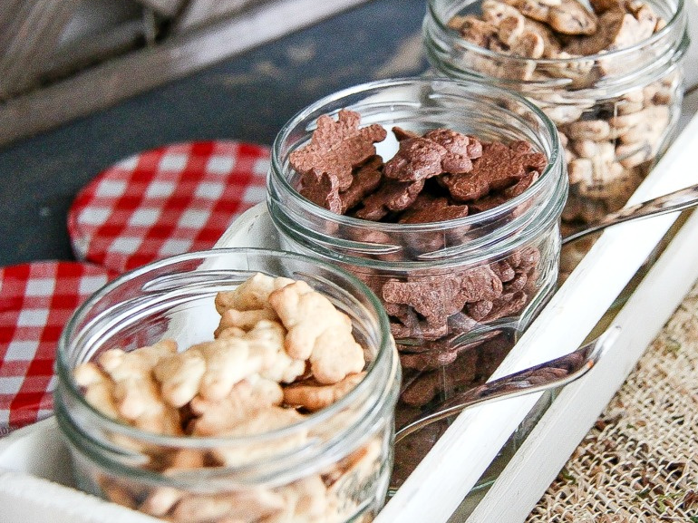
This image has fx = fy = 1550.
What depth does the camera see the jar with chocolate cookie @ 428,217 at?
From the lens, the jar with chocolate cookie @ 428,217 is about 54 cm away.
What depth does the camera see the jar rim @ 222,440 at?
From the lens, the jar rim @ 222,440 is about 44 cm away.
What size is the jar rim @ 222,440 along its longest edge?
Judging from the image, the jar rim @ 222,440 is about 10 cm long.
